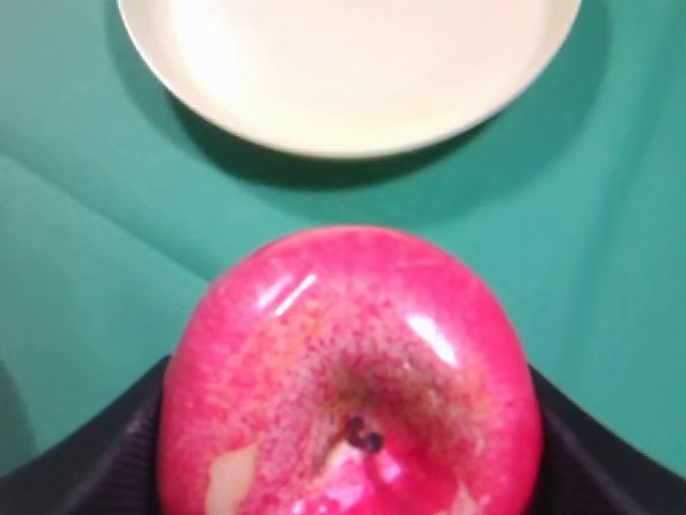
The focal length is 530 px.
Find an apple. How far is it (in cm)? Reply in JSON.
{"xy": [348, 378], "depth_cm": 8.4}
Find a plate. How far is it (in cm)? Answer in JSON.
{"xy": [311, 77], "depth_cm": 21.3}
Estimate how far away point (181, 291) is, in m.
0.193
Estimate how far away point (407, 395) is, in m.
0.083
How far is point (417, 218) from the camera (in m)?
0.198
